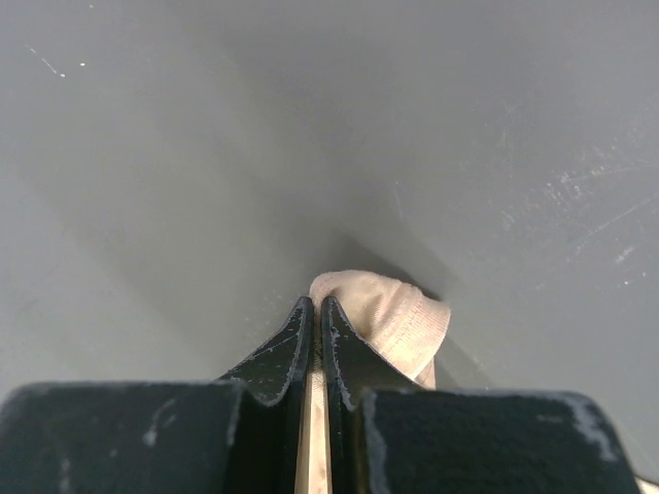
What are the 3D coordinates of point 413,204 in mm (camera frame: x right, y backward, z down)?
(34, -165, -19)

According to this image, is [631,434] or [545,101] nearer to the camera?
[545,101]

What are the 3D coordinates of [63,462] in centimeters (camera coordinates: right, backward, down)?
(-2.0, -3.0, 1.6)

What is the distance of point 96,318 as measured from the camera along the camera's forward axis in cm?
21.9

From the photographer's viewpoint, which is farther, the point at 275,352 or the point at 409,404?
the point at 275,352

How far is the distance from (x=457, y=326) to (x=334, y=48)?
4.96 inches

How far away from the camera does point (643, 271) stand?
0.155m

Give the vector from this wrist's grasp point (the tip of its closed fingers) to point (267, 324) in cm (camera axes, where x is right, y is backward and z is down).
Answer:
(-2.7, -4.9, 1.6)

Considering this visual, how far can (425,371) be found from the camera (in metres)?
0.175

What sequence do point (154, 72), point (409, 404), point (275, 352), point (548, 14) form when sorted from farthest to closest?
point (154, 72), point (548, 14), point (275, 352), point (409, 404)

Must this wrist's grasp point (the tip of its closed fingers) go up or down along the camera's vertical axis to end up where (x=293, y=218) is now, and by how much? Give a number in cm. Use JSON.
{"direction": "up", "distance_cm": 3.4}

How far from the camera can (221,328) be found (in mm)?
204

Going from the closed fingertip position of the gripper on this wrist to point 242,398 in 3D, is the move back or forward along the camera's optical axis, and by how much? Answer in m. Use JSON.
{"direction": "back", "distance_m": 0.116}

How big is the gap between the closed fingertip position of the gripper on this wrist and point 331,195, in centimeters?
4.9

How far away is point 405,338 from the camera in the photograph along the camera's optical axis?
6.39 inches

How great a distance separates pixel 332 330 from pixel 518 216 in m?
0.096

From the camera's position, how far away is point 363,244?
175mm

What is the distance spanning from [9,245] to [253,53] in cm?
17.1

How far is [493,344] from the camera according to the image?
17.7 cm

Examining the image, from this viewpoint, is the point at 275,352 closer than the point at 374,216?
Yes

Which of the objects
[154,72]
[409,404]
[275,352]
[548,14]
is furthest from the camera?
[154,72]

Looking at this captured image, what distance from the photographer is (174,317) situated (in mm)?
208

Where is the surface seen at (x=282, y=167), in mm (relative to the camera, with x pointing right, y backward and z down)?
(-20, -172, -35)

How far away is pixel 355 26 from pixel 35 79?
148mm

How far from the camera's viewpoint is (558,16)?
136 mm

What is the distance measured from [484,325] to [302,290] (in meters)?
0.082

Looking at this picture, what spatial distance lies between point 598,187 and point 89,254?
0.767 feet
